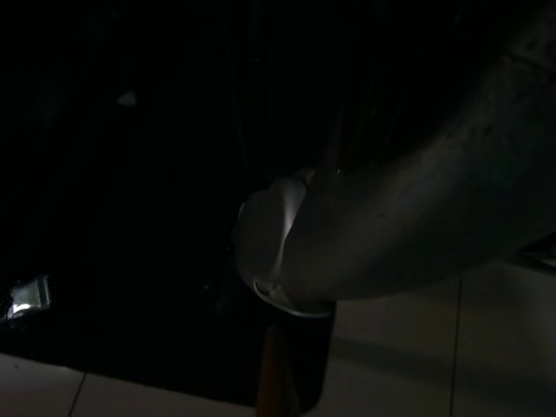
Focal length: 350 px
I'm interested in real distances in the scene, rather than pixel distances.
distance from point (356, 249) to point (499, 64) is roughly 0.11 m
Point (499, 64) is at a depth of 0.11 m.
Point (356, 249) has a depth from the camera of 0.19 m.
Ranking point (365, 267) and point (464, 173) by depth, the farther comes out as point (365, 267).
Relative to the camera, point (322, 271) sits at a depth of 0.23 m.
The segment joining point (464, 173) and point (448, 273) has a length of 0.06 m.
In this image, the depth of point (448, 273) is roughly 0.17 m.
